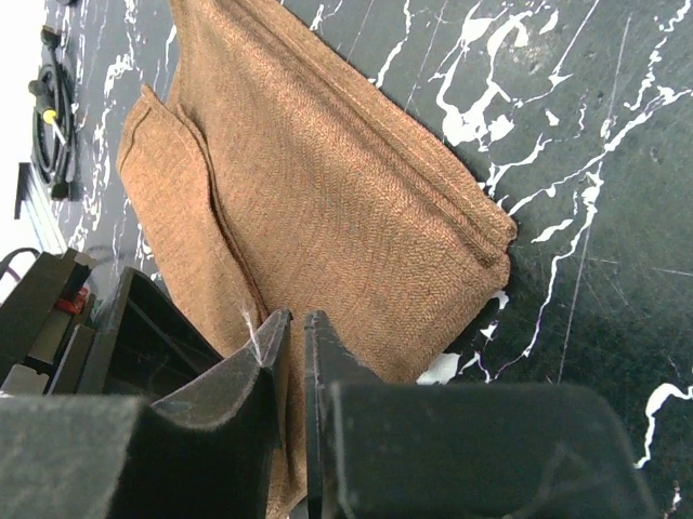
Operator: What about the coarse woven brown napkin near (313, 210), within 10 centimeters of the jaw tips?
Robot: yes
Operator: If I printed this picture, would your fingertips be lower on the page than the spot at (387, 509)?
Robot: no
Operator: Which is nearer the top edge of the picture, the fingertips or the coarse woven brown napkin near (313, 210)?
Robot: the coarse woven brown napkin near (313, 210)
